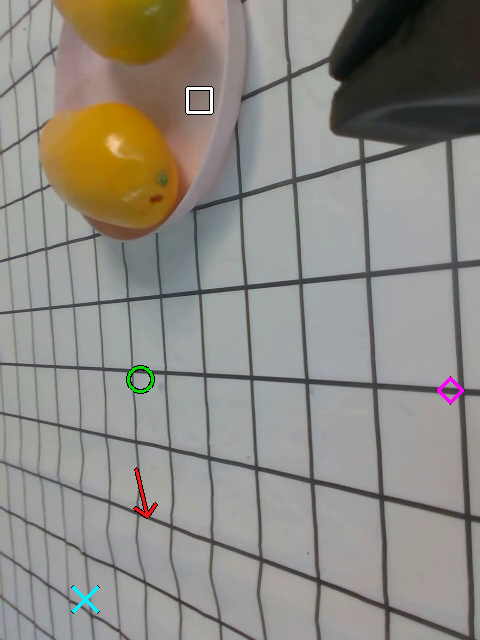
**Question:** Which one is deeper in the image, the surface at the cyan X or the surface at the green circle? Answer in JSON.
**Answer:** {"result": "surface at the cyan X"}

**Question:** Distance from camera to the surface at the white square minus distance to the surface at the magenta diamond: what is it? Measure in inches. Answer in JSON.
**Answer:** {"result_in": 3.8}

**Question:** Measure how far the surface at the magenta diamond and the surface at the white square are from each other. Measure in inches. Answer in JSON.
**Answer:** {"result_in": 8.1}

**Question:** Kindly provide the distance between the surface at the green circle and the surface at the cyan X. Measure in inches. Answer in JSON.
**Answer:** {"result_in": 8.2}

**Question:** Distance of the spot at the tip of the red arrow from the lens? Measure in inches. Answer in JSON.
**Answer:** {"result_in": 16.1}

